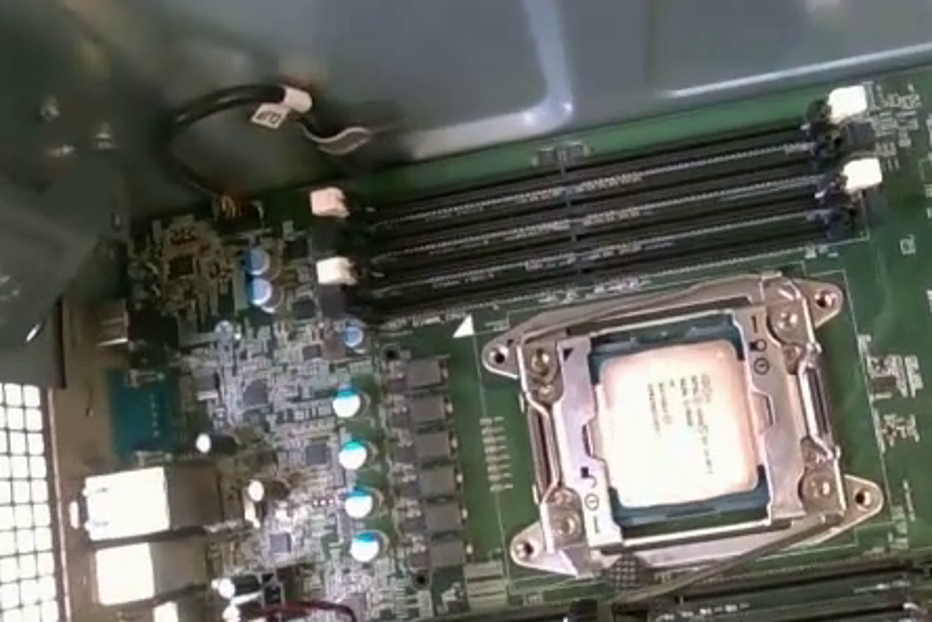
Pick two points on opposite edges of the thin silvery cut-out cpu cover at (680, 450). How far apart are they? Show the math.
Actual size ≈ 7.4 cm
Edge pixels: (653, 299), (701, 561)
Size in the image = sqrt((701 - 653)^2 + (561 - 299)^2) = 266 px
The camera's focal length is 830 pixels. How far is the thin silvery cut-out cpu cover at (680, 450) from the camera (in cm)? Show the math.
Distance = focal length * actual size / size in the image = 830 * 7.4 / 266 = 23.1 cm
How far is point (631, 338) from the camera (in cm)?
23.3
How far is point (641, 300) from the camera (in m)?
0.232
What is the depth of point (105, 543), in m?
0.220
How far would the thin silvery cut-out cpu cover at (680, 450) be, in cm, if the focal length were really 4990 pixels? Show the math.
Distance = focal length * actual size / size in the image = 4990 * 7.4 / 266 = 138.8 cm
